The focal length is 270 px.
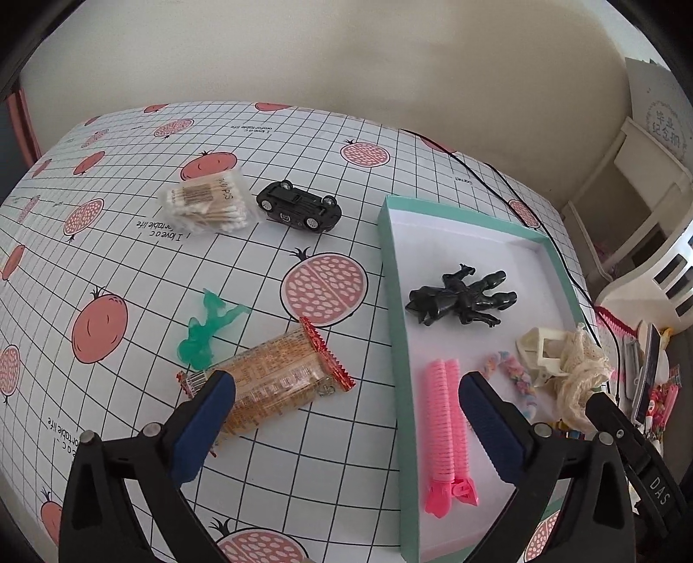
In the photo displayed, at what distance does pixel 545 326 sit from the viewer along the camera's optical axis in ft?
0.74

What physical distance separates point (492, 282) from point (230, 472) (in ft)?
0.81

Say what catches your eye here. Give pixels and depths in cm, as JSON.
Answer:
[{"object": "black toy car", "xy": [299, 208], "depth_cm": 21.0}, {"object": "shallow teal-rimmed tray", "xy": [396, 312], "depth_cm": 18.2}, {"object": "wrapped snack pack", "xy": [277, 386], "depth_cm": 14.1}, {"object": "counter", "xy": [130, 243], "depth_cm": 19.1}]

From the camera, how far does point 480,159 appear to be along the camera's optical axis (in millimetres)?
441

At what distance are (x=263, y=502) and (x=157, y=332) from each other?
5.49 inches

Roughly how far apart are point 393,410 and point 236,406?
10.1 cm

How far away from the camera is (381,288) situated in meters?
0.21

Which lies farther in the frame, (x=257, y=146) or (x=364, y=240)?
(x=257, y=146)

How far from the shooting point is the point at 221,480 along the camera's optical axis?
0.12m

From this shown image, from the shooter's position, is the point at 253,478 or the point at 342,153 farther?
the point at 342,153

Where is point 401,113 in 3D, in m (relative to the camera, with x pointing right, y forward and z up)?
(0.105, 0.410, 0.352)

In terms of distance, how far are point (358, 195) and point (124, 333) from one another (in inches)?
10.08

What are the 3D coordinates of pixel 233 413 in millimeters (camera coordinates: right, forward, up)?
(-61, 127, -63)

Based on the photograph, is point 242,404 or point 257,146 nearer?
point 242,404

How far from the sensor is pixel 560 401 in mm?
152

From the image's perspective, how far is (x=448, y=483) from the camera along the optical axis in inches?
4.91

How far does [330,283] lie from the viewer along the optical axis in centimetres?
20.8

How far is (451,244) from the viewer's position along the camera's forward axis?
0.823ft
